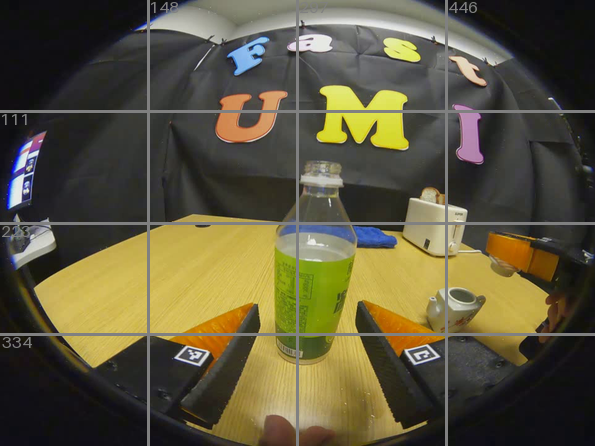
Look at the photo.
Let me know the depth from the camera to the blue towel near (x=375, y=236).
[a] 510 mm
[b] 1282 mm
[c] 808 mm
[a]
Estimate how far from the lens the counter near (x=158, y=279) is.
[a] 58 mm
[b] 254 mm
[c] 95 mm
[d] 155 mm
[b]
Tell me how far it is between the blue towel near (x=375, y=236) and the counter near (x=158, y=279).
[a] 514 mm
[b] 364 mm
[a]
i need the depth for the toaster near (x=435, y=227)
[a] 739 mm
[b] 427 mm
[b]
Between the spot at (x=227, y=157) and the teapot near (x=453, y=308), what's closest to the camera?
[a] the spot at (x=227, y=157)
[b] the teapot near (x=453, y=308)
[b]
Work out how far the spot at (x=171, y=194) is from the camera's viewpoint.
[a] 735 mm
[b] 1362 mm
[a]
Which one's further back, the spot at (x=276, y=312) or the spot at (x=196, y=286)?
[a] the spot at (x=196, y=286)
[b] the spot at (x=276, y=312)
[a]
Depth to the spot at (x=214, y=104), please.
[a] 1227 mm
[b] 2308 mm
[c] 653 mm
[c]
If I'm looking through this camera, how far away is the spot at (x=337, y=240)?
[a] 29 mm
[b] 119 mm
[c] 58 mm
[b]
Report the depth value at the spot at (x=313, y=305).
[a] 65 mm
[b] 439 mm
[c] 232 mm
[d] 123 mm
[d]
